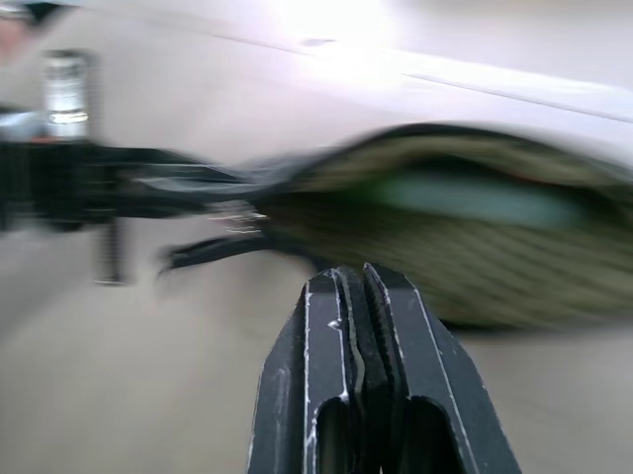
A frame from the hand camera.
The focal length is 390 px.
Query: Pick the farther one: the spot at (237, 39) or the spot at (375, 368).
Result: the spot at (237, 39)
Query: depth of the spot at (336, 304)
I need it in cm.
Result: 7.2 cm
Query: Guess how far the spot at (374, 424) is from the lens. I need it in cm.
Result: 6.1 cm
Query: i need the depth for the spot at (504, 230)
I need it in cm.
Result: 15.3 cm
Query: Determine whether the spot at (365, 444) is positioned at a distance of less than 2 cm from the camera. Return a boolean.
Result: false
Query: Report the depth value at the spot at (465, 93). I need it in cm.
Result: 23.2 cm
